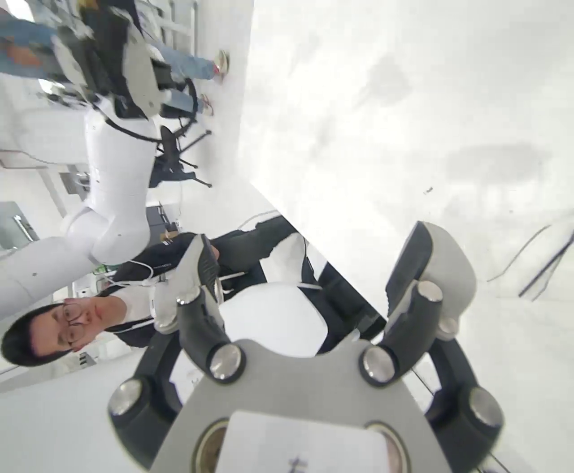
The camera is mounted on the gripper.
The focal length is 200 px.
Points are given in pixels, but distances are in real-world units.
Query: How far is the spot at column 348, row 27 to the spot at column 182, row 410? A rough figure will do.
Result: 40 cm
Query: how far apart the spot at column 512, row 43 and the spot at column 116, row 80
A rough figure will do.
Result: 33 cm
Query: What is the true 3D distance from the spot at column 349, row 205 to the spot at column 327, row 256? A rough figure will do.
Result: 12 cm
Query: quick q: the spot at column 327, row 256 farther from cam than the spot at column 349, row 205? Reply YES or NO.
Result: YES
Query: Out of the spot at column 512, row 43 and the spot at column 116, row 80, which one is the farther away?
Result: The spot at column 512, row 43
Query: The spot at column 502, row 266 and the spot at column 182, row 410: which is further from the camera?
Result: The spot at column 502, row 266
